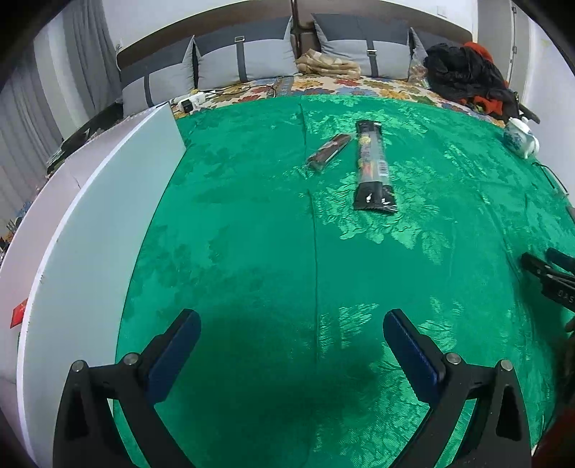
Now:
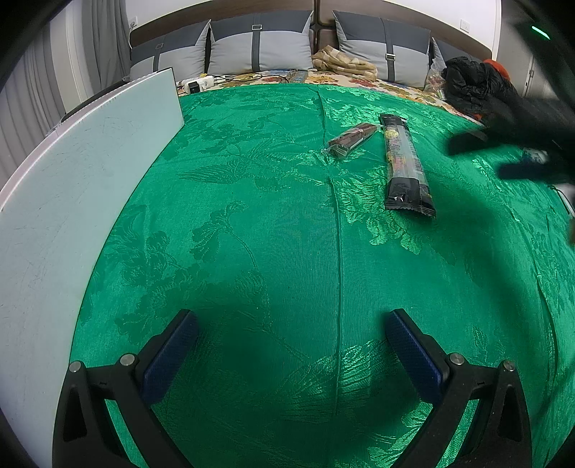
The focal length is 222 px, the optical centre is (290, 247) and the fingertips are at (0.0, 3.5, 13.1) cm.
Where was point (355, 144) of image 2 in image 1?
[330, 157]
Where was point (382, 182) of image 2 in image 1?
[352, 187]
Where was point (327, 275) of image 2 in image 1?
[306, 272]
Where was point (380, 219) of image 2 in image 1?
[349, 218]
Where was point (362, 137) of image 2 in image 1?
[337, 149]
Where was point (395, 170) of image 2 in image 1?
[363, 176]
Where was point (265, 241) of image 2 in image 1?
[258, 248]
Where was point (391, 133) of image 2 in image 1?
[364, 140]
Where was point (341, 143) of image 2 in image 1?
[317, 159]
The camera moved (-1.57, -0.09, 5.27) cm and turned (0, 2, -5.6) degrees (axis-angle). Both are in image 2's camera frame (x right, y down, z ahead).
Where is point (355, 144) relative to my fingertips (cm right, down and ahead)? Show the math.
Match in image 1: (330, 157)
Lens distortion: too large to triangulate
Depth by eye: about 20.3 cm
Right of the camera: about 6.6 cm
Down from the camera: about -10.5 cm
Offset = (right, down, depth) - fingertips = (6.6, -10.5, 20.3) - (0.0, 3.5, 13.1) = (6.6, -14.0, 7.2) cm
Between the fingers? no
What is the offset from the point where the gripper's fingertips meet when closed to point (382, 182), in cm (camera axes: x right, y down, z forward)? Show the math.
Match in image 1: (352, 187)
Lens distortion: too large to triangulate
Depth by eye: about 18.0 cm
Right of the camera: about 8.2 cm
Down from the camera: about -5.8 cm
Offset = (right, down, depth) - fingertips = (8.2, -5.8, 18.0) - (0.0, 3.5, 13.1) = (8.2, -9.3, 4.9) cm
Between the fingers? no
